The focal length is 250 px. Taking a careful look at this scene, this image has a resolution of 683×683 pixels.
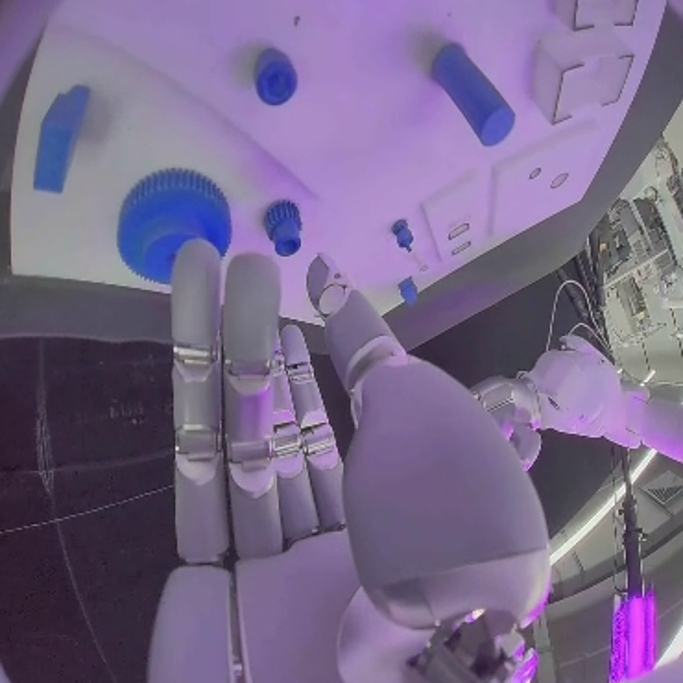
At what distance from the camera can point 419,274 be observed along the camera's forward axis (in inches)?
11.93

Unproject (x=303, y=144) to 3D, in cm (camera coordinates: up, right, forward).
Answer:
(7.2, -1.8, 10.3)

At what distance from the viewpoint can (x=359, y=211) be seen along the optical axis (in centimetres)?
17.3

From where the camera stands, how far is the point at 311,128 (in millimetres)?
97

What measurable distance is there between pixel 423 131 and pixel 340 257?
4.38 inches

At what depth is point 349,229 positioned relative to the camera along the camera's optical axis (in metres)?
0.187

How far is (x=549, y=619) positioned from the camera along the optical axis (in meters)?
1.326

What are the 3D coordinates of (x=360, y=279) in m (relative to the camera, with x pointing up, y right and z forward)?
(0.053, 0.020, 0.264)

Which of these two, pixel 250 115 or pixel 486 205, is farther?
pixel 486 205

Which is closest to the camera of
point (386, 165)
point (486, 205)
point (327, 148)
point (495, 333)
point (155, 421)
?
point (327, 148)

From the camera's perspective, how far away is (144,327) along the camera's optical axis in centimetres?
17.6

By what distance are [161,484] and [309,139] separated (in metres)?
0.707

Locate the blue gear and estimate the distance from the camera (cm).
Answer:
(174, 220), 9.5 cm

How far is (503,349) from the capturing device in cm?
67.7

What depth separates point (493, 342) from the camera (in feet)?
2.261

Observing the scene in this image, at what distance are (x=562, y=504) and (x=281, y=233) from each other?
60.31 inches

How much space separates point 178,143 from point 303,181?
63 mm

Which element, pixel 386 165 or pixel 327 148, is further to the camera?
pixel 386 165
